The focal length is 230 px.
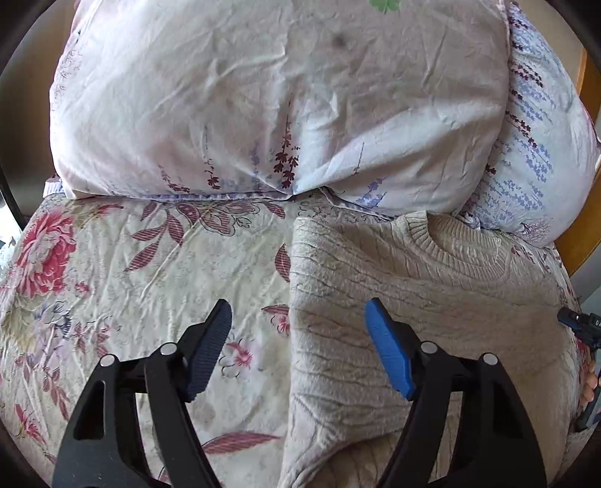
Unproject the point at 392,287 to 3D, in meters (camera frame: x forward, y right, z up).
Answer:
(0.164, 0.071, -0.032)

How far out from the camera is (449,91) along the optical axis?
0.12 metres

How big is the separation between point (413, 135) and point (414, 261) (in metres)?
0.12

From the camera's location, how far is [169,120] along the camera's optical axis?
12.5 centimetres

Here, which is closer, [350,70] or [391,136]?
[350,70]

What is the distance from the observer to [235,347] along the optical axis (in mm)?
135

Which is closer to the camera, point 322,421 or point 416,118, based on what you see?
point 322,421

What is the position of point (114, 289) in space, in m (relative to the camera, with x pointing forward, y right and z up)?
(0.136, -0.145, -0.035)

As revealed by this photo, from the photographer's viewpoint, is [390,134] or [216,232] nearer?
[390,134]

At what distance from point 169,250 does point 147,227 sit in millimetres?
38

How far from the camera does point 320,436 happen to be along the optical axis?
0.09 meters

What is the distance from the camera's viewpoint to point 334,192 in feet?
0.74

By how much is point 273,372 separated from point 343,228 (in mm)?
132

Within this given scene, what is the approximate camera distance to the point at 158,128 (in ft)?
0.42

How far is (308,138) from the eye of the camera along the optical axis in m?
0.16

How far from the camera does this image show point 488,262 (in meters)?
0.23

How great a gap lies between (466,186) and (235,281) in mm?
240
